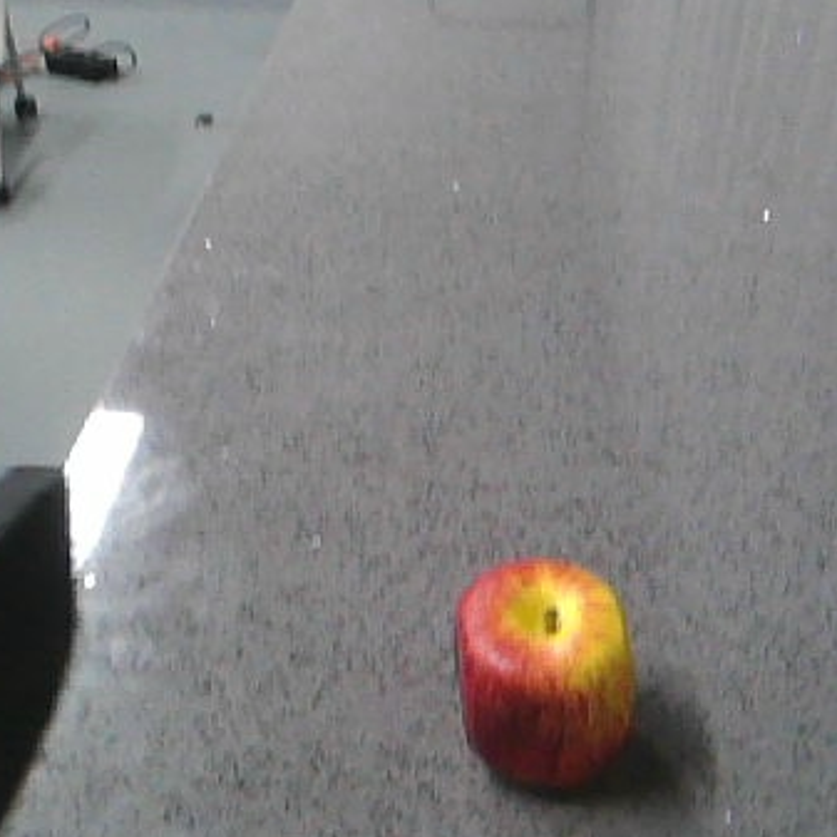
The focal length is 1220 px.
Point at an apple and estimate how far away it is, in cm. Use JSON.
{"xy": [545, 659], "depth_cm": 42.3}
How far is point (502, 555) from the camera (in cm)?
55.9
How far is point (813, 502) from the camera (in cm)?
59.8
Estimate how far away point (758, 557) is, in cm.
56.4
